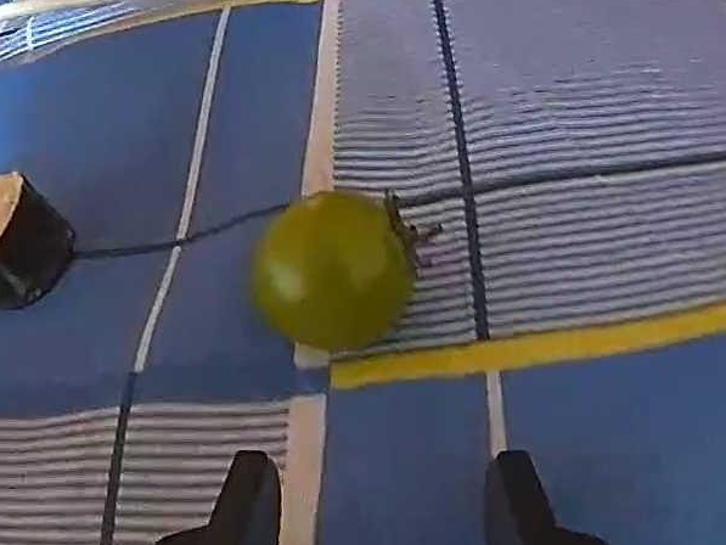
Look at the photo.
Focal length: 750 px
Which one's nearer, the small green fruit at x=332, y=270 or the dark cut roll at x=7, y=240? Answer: The small green fruit is closer to the camera.
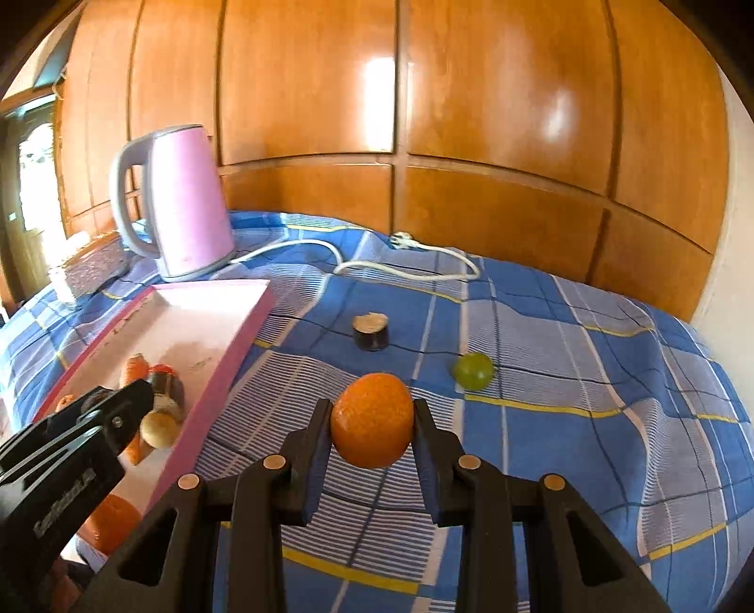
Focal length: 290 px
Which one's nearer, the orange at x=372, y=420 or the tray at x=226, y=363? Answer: The orange is closer to the camera.
